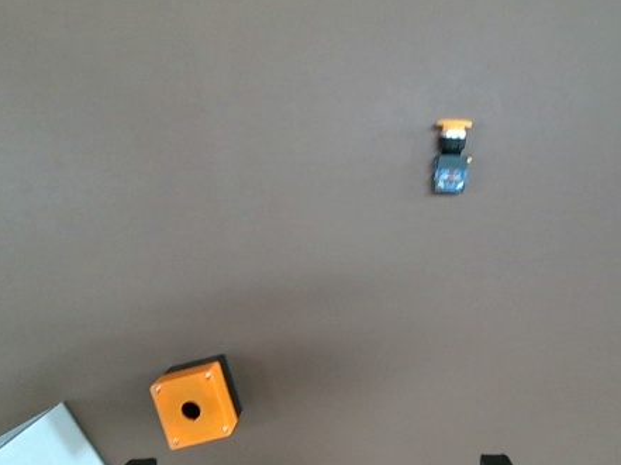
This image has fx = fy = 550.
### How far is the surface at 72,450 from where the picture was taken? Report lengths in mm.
Depth: 645mm.

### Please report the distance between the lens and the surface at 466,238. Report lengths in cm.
Roughly 62.0cm.

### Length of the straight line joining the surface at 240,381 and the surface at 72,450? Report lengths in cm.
It's about 20.8cm.

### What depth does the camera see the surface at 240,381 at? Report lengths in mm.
Close to 661mm.

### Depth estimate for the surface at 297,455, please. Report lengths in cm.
Somewhere near 66.3cm.

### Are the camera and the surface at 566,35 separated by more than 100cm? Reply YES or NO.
NO

